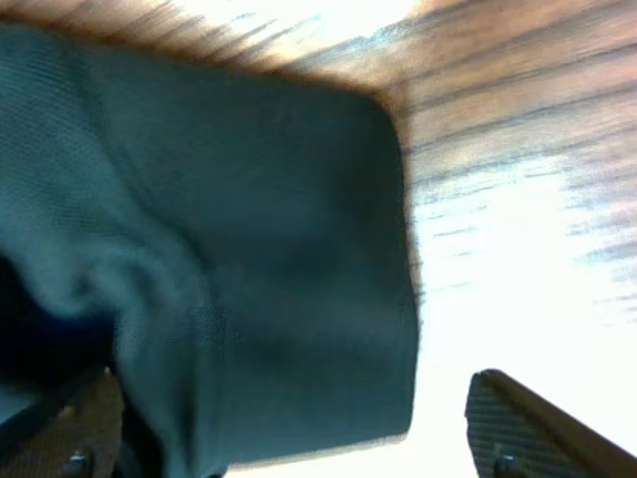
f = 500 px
Q1. Sighting down the gripper, is the garment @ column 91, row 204 within 2.6 centimetres of that line?
A1. no

Q2. Report the distance the garment lies ahead of the fingertips along the gripper's heading. Report lengths in centimetres. Number only.
A2. 4.5

